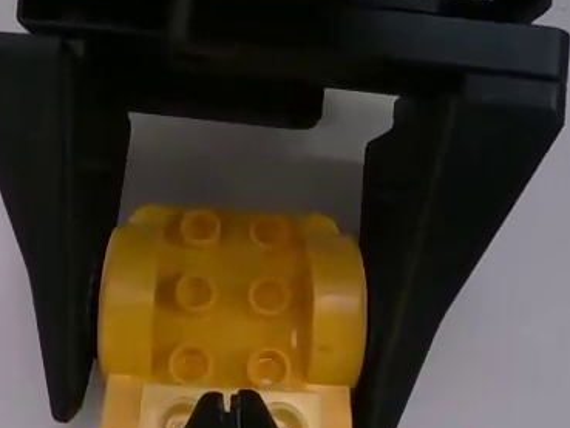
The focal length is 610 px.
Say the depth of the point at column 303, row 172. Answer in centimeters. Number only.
17.7
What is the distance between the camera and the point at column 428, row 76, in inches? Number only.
4.1
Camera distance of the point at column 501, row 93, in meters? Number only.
0.102
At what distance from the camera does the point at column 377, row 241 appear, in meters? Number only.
0.134
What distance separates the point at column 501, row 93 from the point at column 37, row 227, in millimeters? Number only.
84
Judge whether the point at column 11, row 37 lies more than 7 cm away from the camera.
Yes.
